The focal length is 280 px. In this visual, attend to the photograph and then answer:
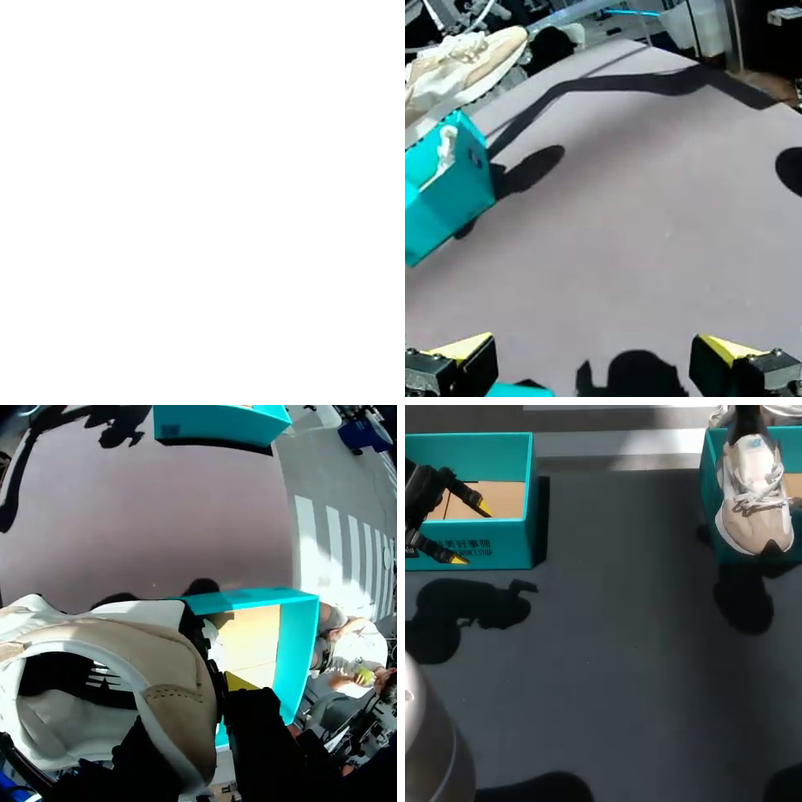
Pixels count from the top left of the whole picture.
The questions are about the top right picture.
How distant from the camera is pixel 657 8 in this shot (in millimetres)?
3696

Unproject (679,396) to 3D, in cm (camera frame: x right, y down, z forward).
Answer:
(8.9, 22.0, 24.3)

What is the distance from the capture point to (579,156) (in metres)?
0.573

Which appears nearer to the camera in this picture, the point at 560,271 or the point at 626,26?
the point at 560,271

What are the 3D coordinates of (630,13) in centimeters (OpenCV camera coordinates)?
(49.7, -338.7, 416.0)

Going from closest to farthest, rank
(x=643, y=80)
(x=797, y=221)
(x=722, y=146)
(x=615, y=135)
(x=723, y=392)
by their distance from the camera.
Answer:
1. (x=723, y=392)
2. (x=797, y=221)
3. (x=722, y=146)
4. (x=615, y=135)
5. (x=643, y=80)

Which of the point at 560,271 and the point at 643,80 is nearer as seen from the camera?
the point at 560,271

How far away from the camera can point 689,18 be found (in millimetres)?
1722

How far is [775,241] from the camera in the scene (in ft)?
1.049

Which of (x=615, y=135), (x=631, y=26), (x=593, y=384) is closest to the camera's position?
(x=593, y=384)

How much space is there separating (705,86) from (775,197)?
0.357 meters

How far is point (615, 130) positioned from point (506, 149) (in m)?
0.314

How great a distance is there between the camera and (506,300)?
407mm

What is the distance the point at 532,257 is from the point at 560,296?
9.6 centimetres

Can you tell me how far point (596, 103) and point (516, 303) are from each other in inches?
20.85

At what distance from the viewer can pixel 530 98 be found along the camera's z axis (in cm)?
89.5

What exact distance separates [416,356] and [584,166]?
0.498 m

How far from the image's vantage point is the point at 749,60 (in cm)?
177.4

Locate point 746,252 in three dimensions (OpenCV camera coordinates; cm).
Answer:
(19.2, 6.7, 32.7)

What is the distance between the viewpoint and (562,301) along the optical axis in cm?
37.4

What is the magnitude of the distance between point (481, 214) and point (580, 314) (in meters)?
0.355

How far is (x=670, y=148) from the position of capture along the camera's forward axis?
498mm
